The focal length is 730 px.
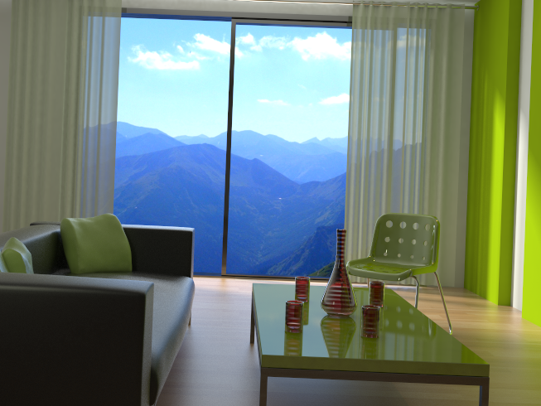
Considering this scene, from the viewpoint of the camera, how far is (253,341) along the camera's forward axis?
14.1 feet

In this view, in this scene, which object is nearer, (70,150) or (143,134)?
(70,150)

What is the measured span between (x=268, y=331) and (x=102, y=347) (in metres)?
0.98

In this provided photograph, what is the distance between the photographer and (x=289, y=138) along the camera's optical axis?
1302 centimetres

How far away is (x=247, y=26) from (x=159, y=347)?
10879 millimetres

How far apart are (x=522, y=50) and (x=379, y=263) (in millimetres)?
2295

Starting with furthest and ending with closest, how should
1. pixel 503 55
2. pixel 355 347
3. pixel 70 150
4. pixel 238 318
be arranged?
pixel 70 150 > pixel 503 55 > pixel 238 318 > pixel 355 347

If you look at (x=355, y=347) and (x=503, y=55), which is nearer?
(x=355, y=347)

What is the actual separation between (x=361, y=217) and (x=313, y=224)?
6.29m

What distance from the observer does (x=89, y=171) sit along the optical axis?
6635mm

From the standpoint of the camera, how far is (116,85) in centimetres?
660

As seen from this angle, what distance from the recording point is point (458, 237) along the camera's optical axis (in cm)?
695

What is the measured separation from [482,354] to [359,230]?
8.37ft

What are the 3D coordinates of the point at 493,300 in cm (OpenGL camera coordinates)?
(182, -79, -618)

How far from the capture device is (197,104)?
507 inches

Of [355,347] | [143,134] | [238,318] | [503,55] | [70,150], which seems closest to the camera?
[355,347]

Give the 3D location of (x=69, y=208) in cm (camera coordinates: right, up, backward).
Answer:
(-184, -5, -665)

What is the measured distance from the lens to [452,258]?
22.3ft

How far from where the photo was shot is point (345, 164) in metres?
12.9

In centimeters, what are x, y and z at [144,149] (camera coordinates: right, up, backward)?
(-221, 94, -1275)

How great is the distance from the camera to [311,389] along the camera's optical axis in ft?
11.4

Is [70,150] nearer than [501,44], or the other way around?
[501,44]

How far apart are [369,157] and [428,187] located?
1.96 feet
